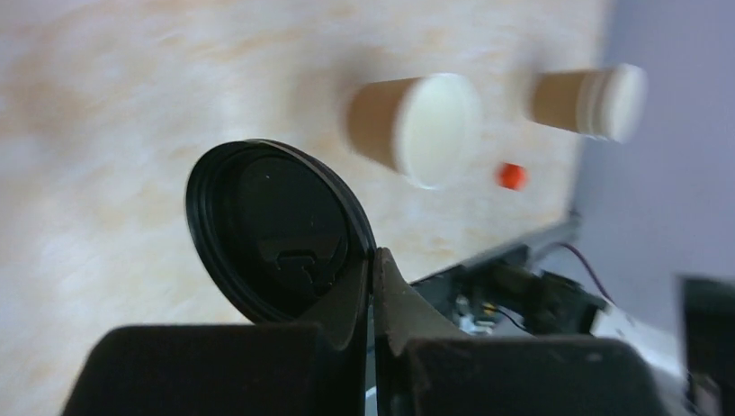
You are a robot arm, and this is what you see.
Q1. Estimate how far from the lens pixel (195,67) is. Round it.
A1. 26 cm

Q2. Between pixel (309,318) and pixel (87,348), which is at greater depth?
A2. pixel (87,348)

Q3. What distance separates pixel (421,16) from the camera? Round it.
A3. 37 cm

